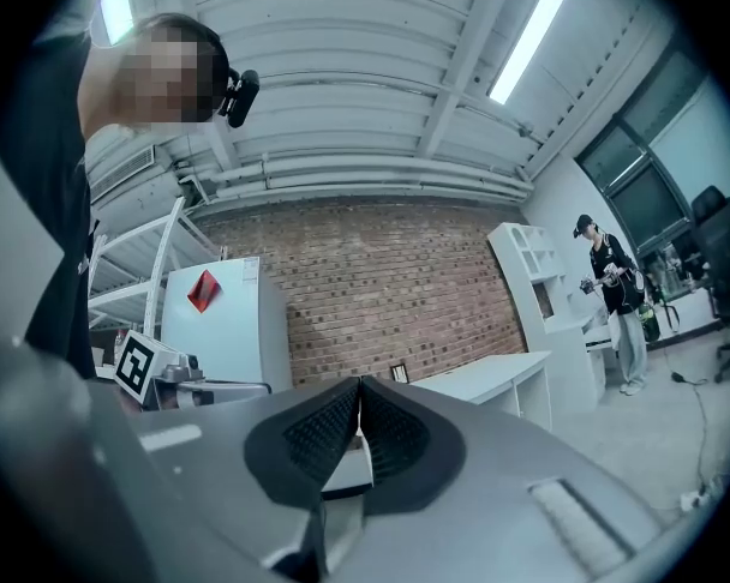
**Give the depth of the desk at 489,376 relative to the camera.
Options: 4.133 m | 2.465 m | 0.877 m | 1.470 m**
0.877 m

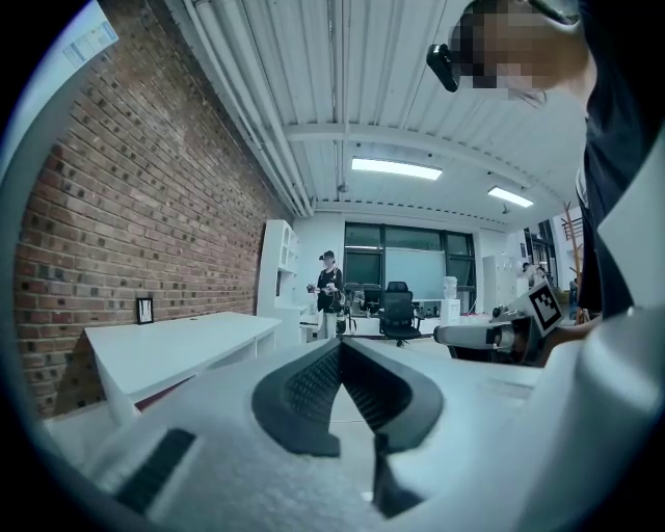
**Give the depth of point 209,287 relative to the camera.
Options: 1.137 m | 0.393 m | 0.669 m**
1.137 m

